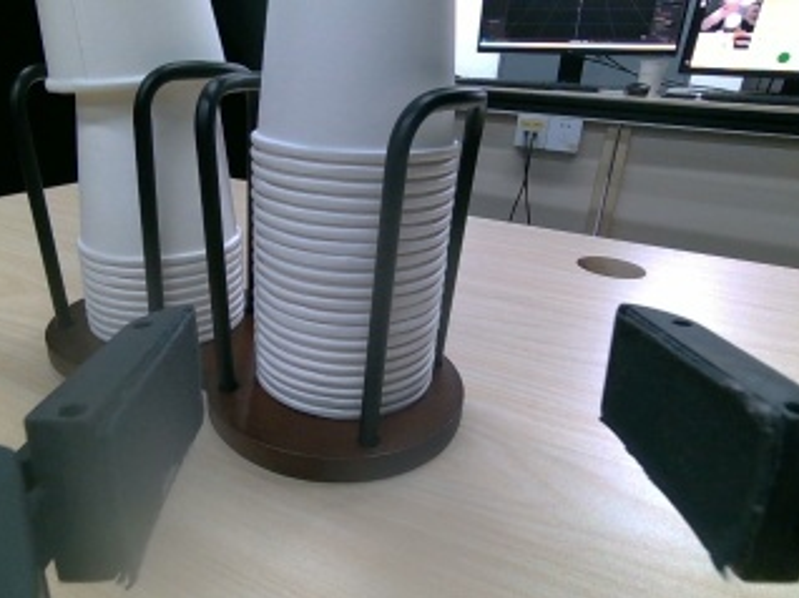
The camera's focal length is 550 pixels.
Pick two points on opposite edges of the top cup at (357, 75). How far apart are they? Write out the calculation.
True span ≈ 6.2 cm
Endpoints: (262, 75), (453, 75)
Span in pixels = 453 − 262 = 191 px
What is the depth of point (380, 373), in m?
0.18
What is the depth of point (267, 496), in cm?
18.4
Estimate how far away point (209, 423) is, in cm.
21.9
